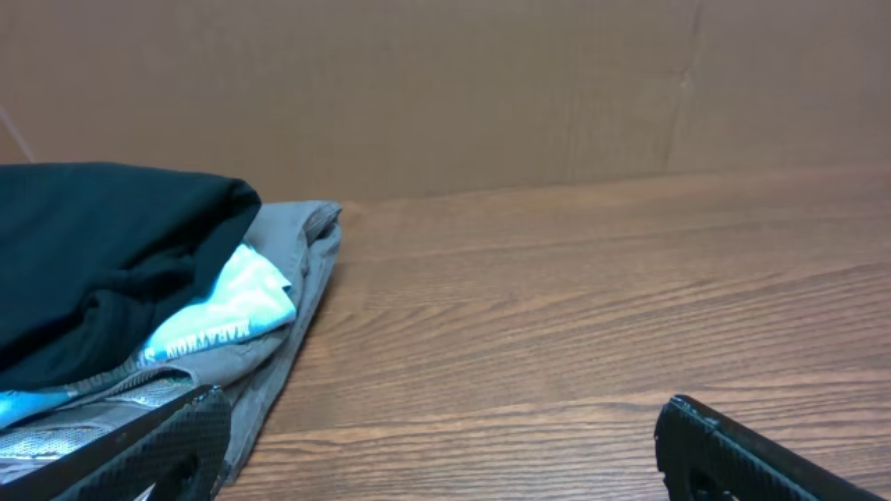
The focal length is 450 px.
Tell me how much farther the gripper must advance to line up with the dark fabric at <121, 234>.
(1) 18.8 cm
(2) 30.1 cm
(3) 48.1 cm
(1)

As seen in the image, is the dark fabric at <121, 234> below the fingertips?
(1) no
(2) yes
(1)

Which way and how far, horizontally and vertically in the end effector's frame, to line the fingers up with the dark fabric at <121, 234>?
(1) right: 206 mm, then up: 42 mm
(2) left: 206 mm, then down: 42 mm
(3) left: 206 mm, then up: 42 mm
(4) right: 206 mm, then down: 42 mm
(2)

